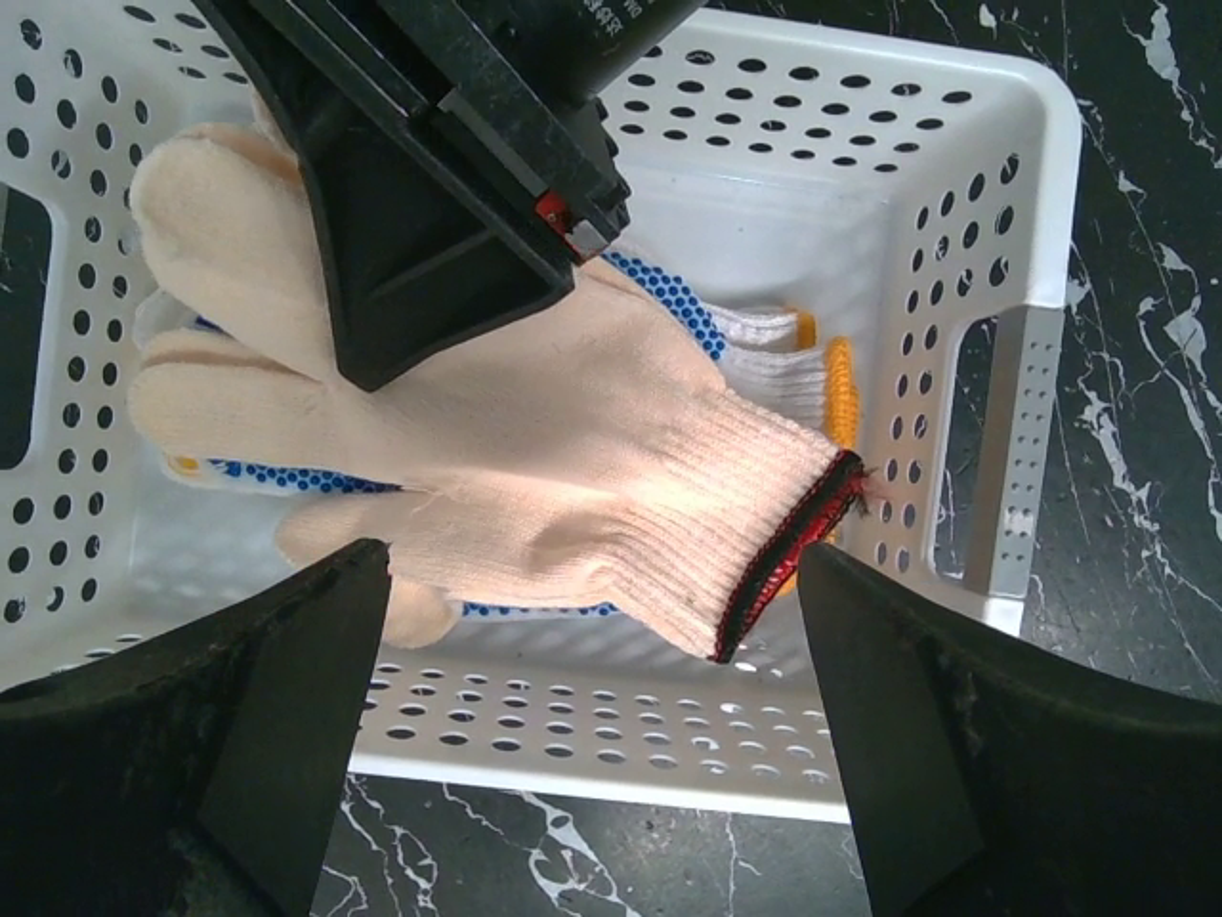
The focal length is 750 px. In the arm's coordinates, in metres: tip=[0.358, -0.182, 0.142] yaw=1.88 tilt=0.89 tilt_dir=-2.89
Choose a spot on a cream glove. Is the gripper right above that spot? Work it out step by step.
Cream glove: at (573, 440)
Going straight down, the gripper lands at: (577, 529)
Gap right in the picture ≈ -0.002 m
Gap up in the picture ≈ 0.028 m
Picture right, in the arm's axes = (cos(yaw), sin(yaw)) = (cos(1.88), sin(1.88)) = (-0.304, 0.953)
Picture up, in the arm's axes = (-sin(yaw), cos(yaw)) = (-0.953, -0.304)
Move = gap right × picture right + gap up × picture up = -0.002 × (-0.304, 0.953) + 0.028 × (-0.953, -0.304) = (-0.026, -0.010) m
New position = tip + move = (0.358, -0.182) + (-0.026, -0.010) = (0.332, -0.192) m
Length of the move = √((-0.026)² + (-0.010)²) = 0.028 m
Lined up (within 0.02 m)? 0.028 ≥ 0.02, so no
